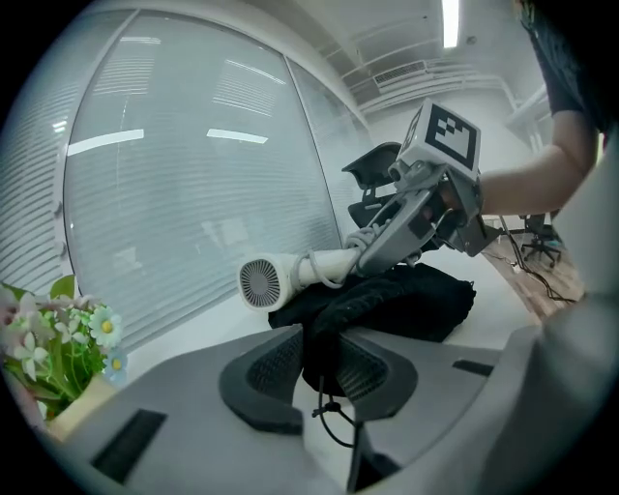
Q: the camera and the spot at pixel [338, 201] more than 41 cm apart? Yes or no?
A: yes
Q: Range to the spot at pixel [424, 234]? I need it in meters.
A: ~0.111 m
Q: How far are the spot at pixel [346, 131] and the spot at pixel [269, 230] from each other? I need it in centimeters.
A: ~150.4 cm
